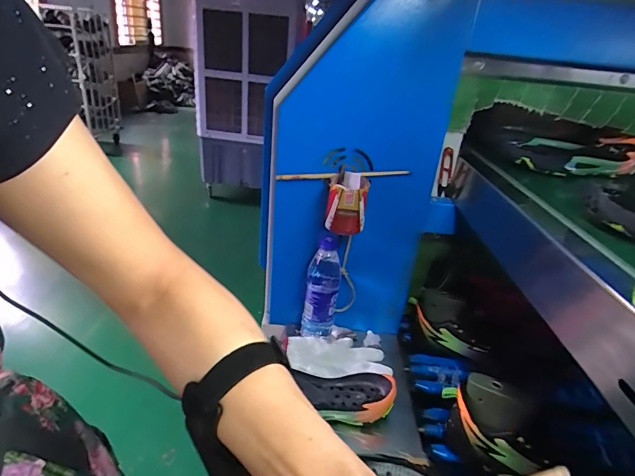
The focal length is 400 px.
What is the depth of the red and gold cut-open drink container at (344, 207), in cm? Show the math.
Edge pixels: (351, 171), (342, 235)
Real size ≈ 11.0 cm
Apparent size = sqrt((351 - 342)^2 + (235 - 171)^2) = 65 px
Distance from the camera = focal length * real size / apparent size = 400 * 11.0 / 65 = 67.7 cm
